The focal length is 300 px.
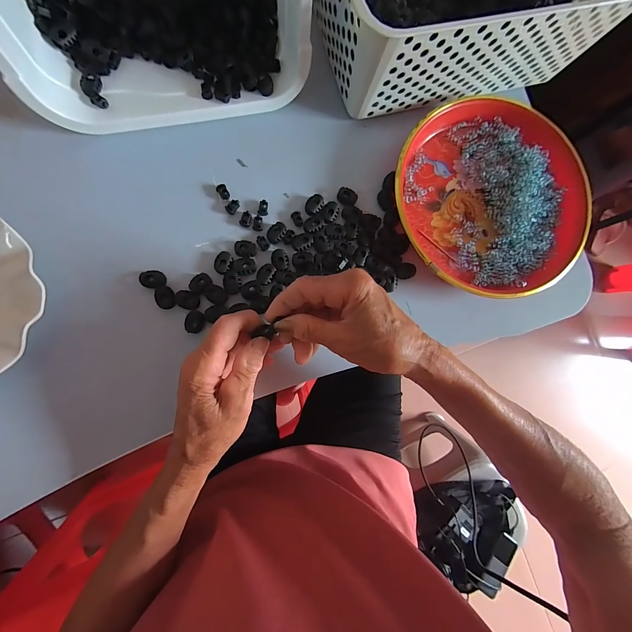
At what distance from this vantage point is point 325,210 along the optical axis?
31.9cm

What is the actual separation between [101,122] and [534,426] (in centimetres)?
46.4

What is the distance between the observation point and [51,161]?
0.276 meters

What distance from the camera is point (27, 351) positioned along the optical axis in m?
0.250

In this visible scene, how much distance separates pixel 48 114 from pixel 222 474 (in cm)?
39.5

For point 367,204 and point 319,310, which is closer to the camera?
point 319,310

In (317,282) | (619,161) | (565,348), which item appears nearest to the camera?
(317,282)

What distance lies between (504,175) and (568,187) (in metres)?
0.076

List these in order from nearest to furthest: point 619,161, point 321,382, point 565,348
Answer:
point 321,382
point 619,161
point 565,348

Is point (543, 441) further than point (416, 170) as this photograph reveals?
No

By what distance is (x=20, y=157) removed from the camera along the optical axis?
10.70 inches

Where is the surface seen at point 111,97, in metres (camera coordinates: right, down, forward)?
(-0.197, -0.211, 0.290)

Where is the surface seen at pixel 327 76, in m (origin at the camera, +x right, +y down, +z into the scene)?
(0.012, -0.265, 0.332)

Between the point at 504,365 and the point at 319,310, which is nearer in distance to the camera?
the point at 319,310

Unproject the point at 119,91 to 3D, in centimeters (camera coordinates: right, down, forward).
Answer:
(-19.2, -21.9, 29.4)

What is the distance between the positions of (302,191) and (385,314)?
18.6cm

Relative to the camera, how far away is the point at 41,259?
0.853 feet

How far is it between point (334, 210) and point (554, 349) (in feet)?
5.632

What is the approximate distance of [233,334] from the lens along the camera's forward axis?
0.784 feet

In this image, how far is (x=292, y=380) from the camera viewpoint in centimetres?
30.6

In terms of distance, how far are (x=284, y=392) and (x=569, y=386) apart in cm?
149.2

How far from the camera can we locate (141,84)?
300mm

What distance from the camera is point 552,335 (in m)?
1.494
